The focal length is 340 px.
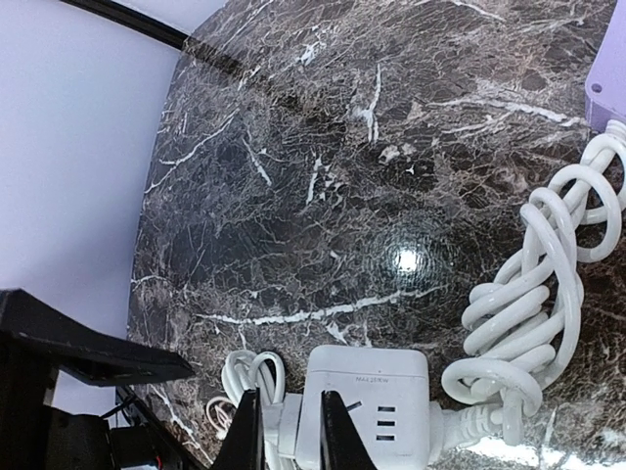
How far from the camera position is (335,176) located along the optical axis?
10.04 inches

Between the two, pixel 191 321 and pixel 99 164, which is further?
pixel 99 164

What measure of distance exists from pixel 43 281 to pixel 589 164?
0.686 metres

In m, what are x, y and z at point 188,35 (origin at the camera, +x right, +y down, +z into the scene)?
(-0.263, -0.456, 0.640)

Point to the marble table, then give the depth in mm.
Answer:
(323, 147), 270 mm

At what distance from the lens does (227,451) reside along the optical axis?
60 mm

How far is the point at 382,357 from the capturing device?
141 mm

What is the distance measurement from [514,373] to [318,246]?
17.2cm

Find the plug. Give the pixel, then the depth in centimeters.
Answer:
[471,423], 12.1 centimeters

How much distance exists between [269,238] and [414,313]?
14.9 cm

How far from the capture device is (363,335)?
0.215m

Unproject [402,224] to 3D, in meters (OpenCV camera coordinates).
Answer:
(0.063, -0.007, 0.209)

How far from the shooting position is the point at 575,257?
10.9 cm

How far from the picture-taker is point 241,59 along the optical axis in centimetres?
40.2

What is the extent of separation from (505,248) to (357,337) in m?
0.111

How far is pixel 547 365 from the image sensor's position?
4.44 inches

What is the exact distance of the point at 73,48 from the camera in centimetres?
48.0

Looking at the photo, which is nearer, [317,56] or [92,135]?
[317,56]

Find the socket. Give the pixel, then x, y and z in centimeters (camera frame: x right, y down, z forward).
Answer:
(367, 397), at (2.7, 6.7, 12.8)
